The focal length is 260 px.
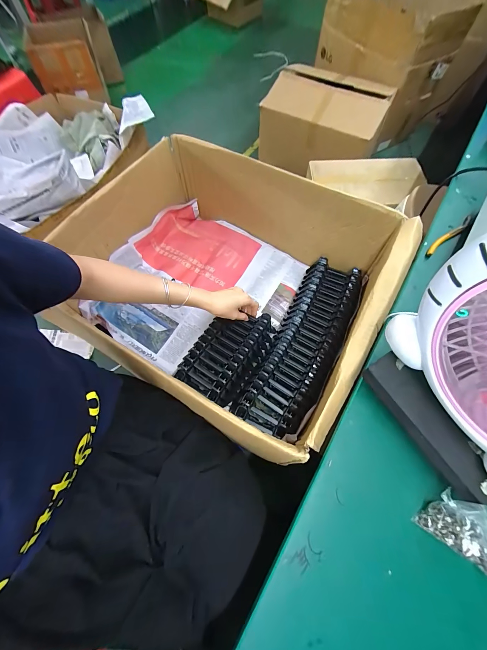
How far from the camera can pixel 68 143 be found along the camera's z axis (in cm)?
96.0

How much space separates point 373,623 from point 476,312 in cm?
36.7

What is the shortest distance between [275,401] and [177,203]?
64.5cm

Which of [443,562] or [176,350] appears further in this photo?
[176,350]

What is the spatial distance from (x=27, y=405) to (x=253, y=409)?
1.323ft

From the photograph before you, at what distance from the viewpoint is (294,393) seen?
56.0 cm

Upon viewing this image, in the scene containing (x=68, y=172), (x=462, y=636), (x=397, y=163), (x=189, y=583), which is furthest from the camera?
(x=397, y=163)

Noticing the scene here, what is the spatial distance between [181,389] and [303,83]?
5.822ft

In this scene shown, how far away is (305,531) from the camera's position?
0.319 meters

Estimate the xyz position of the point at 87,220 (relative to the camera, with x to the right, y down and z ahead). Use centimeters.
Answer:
(-35.7, -23.9, 60.3)

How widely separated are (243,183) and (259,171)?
75 mm

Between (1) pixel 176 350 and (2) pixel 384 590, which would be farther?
(1) pixel 176 350

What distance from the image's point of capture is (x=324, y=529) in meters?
0.320

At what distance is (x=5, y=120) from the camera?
37.73 inches

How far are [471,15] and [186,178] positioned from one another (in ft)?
6.111

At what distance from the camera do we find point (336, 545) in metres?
0.313

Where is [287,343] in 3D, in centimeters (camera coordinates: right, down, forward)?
(10.1, 4.3, 60.9)

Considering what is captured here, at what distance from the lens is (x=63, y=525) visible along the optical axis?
1.072 feet

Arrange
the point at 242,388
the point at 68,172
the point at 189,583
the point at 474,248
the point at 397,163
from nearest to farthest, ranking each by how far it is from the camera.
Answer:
the point at 474,248
the point at 189,583
the point at 242,388
the point at 68,172
the point at 397,163

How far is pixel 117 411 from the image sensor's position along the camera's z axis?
0.403 m

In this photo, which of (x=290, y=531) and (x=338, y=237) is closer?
(x=290, y=531)

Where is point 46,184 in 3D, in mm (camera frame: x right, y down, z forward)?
(-510, -363, 683)

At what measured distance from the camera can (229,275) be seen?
0.795 metres
